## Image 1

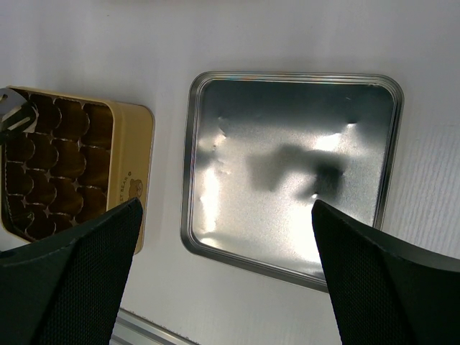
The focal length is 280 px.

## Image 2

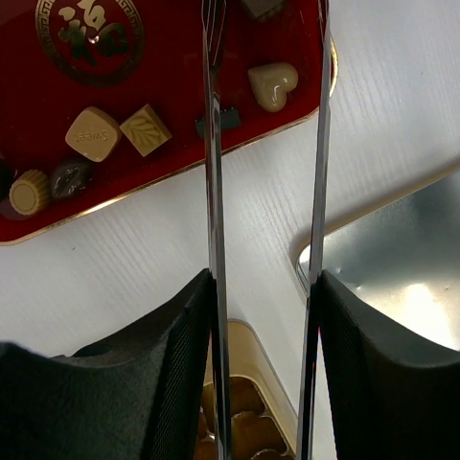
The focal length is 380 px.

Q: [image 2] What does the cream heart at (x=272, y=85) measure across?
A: Approximately 27 mm.
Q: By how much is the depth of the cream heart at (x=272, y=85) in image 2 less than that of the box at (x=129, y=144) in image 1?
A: 67 mm.
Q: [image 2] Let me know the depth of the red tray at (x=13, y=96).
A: Approximately 209 mm.
